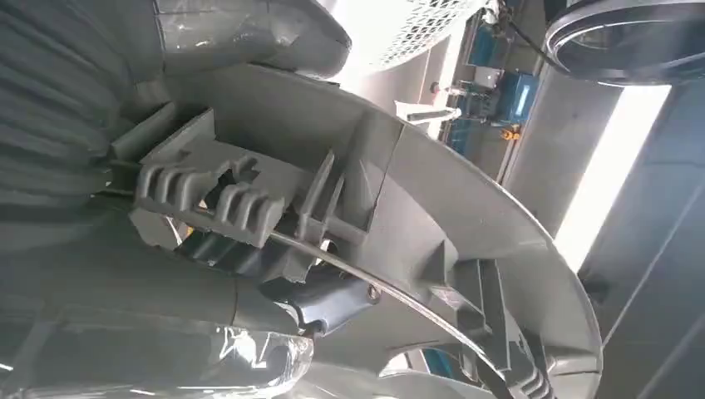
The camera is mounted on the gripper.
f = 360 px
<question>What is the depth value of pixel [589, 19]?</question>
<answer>Roughly 20 cm from the viewpoint.</answer>
